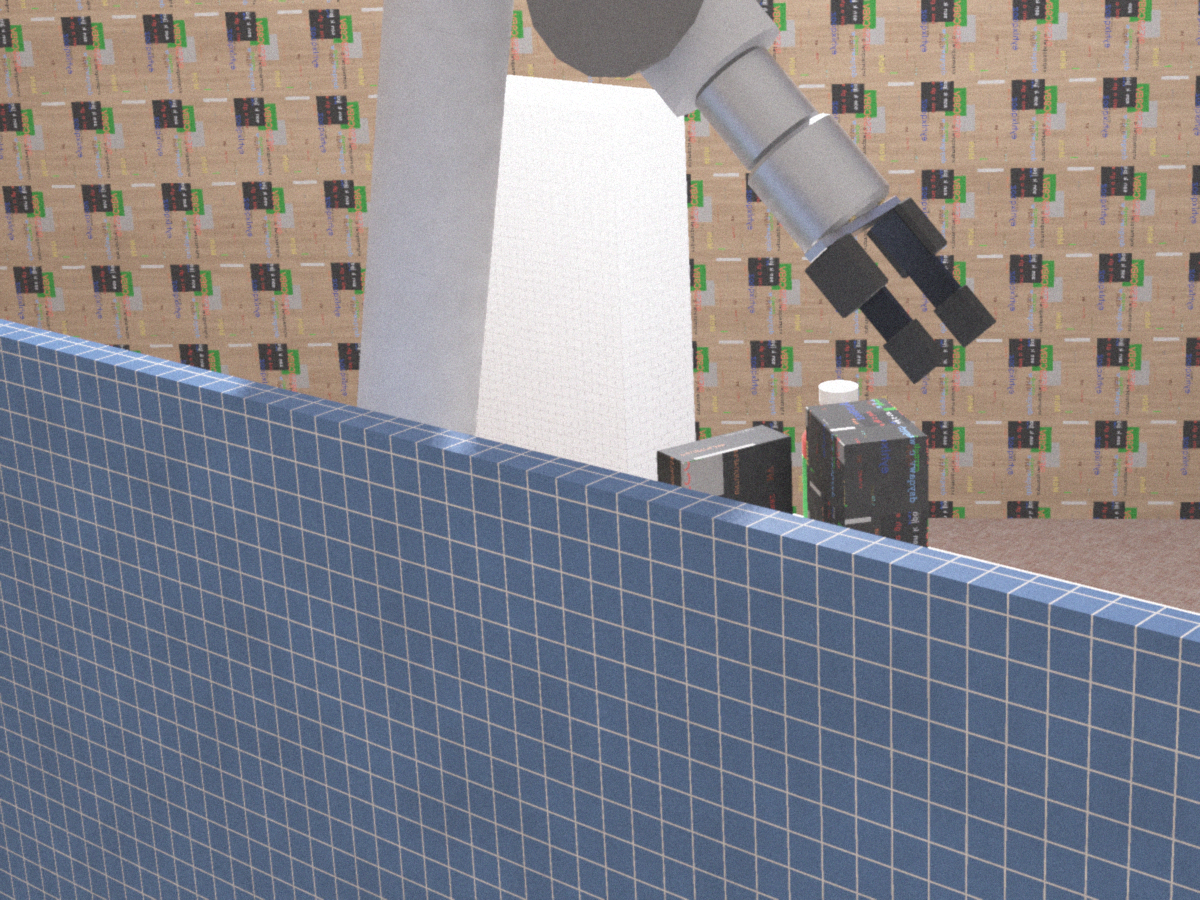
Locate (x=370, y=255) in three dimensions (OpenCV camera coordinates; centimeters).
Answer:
(-13.7, -11.6, 135.4)

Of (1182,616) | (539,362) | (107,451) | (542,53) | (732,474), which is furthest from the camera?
(542,53)

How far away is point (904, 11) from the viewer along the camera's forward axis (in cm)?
385.7

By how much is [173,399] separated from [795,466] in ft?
10.28

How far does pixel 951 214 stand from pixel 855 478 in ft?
8.14

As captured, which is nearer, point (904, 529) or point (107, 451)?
point (107, 451)

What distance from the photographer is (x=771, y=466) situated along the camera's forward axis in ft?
5.15

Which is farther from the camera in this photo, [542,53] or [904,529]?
[542,53]

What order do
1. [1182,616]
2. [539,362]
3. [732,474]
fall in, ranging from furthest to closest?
1. [539,362]
2. [732,474]
3. [1182,616]

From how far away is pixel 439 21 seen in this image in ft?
4.18

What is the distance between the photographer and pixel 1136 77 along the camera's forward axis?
3838 millimetres

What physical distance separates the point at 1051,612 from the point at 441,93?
638mm

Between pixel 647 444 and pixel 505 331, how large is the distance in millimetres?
233

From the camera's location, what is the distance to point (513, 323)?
2.81 meters

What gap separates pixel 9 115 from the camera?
13.597 feet

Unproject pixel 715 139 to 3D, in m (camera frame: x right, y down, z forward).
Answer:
(0.203, -0.544, 3.974)

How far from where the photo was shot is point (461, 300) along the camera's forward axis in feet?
4.42

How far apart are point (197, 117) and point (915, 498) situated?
9.093ft

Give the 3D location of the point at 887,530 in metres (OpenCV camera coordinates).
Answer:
(0.199, 0.056, 1.571)

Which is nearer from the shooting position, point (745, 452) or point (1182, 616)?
point (1182, 616)

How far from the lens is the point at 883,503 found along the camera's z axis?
156.5 cm

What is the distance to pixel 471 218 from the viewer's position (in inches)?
52.29

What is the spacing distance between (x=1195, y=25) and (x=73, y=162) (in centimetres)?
200.4
